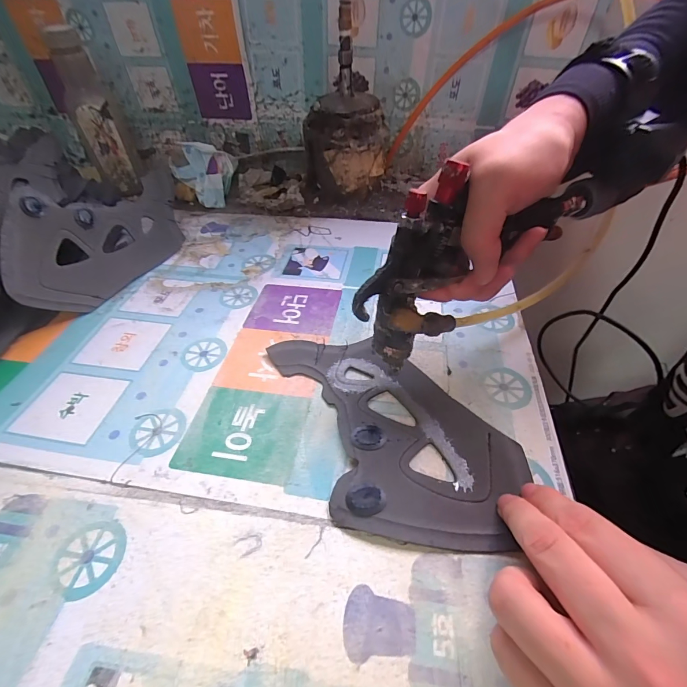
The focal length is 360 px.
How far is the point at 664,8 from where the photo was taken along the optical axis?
267mm

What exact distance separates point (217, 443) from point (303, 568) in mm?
105

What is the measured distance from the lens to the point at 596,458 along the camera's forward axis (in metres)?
0.38

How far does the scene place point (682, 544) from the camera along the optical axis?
0.24 m

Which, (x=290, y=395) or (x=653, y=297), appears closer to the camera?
(x=290, y=395)

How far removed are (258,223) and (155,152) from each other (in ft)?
1.03

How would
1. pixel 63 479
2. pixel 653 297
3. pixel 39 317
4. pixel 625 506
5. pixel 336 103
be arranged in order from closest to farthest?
pixel 63 479, pixel 625 506, pixel 39 317, pixel 336 103, pixel 653 297

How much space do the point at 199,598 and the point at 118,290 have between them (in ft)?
1.07

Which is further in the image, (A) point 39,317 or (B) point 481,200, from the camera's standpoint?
(A) point 39,317

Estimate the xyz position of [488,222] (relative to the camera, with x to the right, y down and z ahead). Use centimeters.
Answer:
(8.5, -7.0, 20.9)

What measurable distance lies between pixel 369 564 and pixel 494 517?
80 millimetres

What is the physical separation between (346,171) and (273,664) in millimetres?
500

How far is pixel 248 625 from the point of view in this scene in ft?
0.61

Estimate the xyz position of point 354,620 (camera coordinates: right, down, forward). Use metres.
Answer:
(0.006, 0.143, 0.186)

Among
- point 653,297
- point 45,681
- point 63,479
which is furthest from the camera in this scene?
point 653,297

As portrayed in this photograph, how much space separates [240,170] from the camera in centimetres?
61.3

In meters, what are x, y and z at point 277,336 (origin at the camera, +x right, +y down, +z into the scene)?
(-0.062, -0.007, 0.337)

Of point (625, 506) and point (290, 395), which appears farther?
point (625, 506)

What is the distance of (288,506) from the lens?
8.97 inches

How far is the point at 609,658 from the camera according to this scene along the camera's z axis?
0.13m

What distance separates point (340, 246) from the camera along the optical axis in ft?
1.48

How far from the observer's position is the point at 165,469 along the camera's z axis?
0.815 ft

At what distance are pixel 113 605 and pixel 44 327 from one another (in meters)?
0.28
